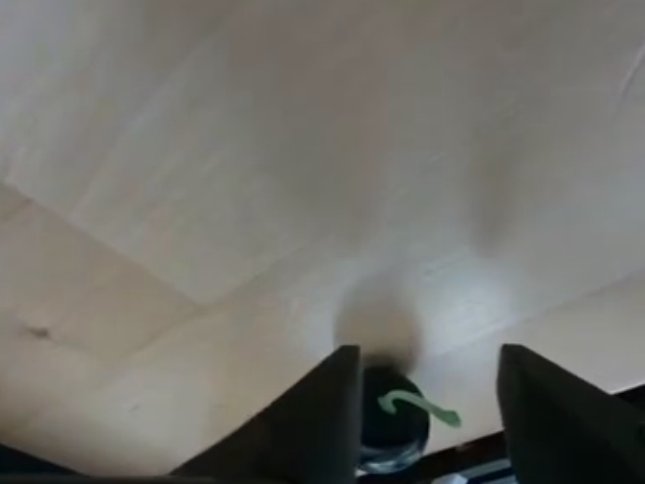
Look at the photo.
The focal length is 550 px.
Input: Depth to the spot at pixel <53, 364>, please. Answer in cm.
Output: 16.3 cm
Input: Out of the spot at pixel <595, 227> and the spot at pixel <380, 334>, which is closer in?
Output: the spot at pixel <595, 227>
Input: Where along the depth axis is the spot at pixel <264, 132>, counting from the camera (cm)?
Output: 10.3 cm
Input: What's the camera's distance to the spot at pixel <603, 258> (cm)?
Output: 12.3 cm
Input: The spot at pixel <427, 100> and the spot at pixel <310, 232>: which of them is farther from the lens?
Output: the spot at pixel <310, 232>
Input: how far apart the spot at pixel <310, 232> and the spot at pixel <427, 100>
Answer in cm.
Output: 4.0 cm
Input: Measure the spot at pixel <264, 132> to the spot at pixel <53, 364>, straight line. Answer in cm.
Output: 10.6 cm
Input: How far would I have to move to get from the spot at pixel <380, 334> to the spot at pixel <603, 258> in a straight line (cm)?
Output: 5.9 cm
